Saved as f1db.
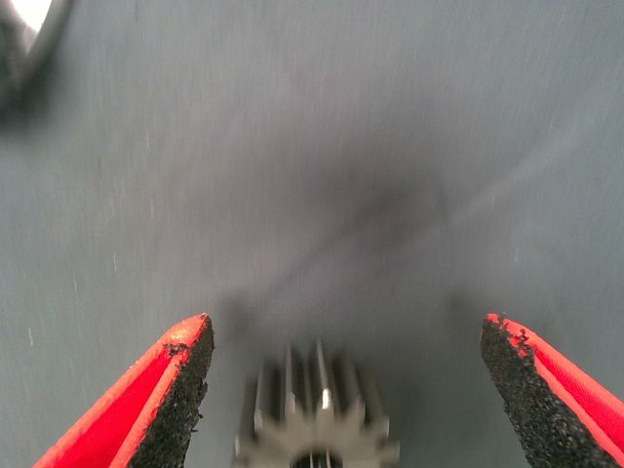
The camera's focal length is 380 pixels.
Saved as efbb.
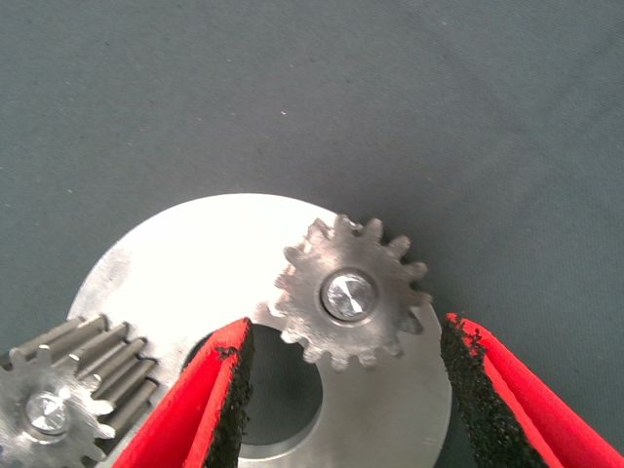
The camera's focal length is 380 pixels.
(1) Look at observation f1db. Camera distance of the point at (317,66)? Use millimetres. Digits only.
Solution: 109
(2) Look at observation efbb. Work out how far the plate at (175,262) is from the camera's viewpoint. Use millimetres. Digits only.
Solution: 125
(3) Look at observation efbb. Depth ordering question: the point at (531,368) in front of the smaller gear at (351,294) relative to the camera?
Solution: Nope
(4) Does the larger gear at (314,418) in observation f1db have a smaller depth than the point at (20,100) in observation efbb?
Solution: Yep
